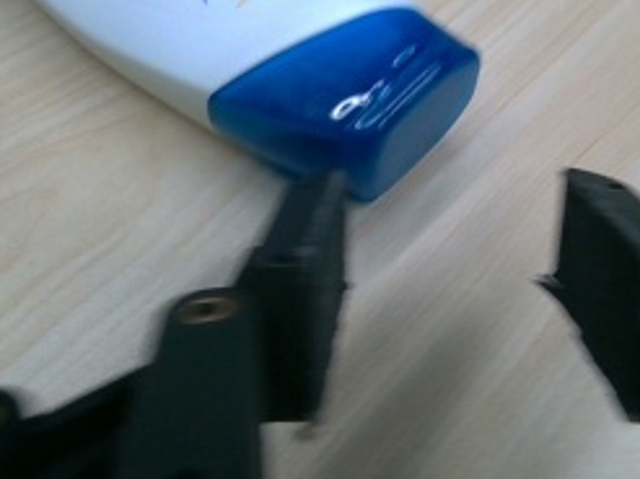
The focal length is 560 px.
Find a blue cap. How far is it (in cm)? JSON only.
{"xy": [353, 102], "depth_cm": 11.9}
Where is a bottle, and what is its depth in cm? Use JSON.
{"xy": [224, 9], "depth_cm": 12.5}
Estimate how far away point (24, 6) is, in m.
0.164
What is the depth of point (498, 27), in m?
0.176
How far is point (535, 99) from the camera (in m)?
0.163
